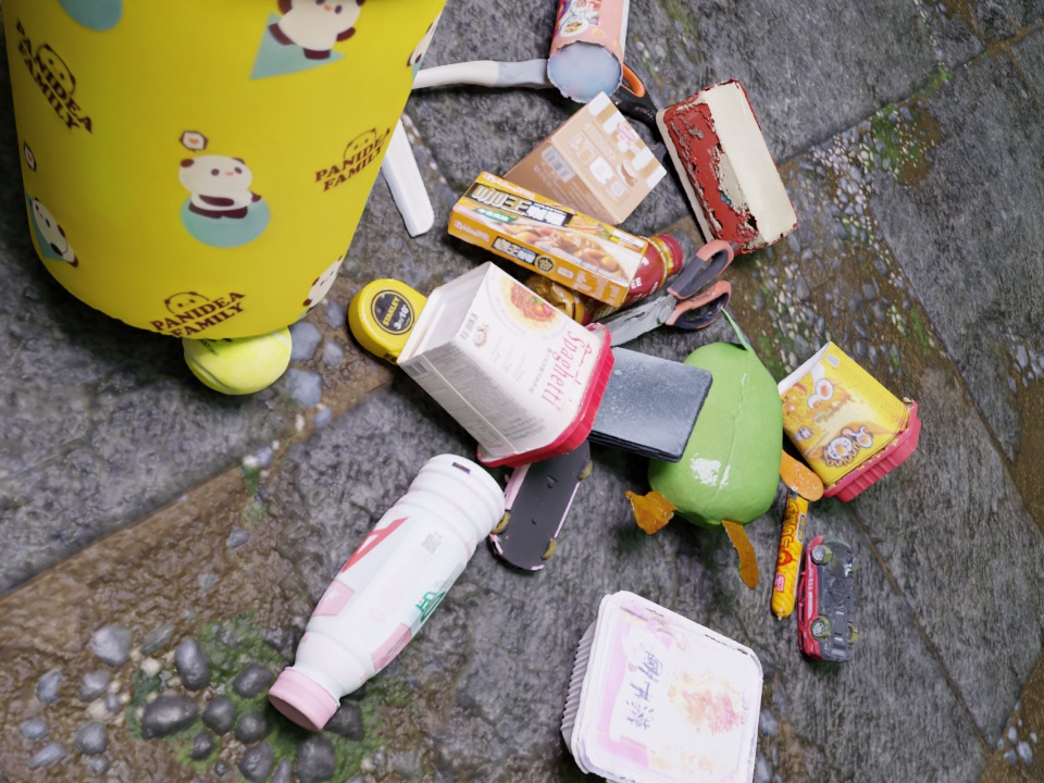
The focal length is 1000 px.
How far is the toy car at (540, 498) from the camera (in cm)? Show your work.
Edge pixels: (584, 441), (527, 571)
Real span ≈ 11.1 cm
Apparent span = √((584 − 527)² + (571 − 441)²) = 142 px
Depth = focal length × real span ÷ apparent span = 1000 × 11.1 ÷ 142 = 78.2 cm
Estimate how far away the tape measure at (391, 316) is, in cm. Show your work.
Edge pixels: (400, 281), (366, 350)
Real span ≈ 5.8 cm
Apparent span = √((400 − 366)² + (350 − 281)²) = 77 px
Depth = focal length × real span ÷ apparent span = 1000 × 5.8 ÷ 77 = 75.3 cm
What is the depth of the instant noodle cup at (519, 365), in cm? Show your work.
Edge pixels: (414, 325), (592, 427)
Real span ≈ 15.2 cm
Apparent span = √((592 − 414)² + (427 − 325)²) = 205 px
Depth = focal length × real span ÷ apparent span = 1000 × 15.2 ÷ 205 = 74.1 cm
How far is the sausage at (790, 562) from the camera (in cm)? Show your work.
Edge pixels: (798, 494), (780, 619)
Real span ≈ 12.2 cm
Apparent span = √((798 − 780)² + (619 − 494)²) = 126 px
Depth = focal length × real span ÷ apparent span = 1000 × 12.2 ÷ 126 = 96.8 cm
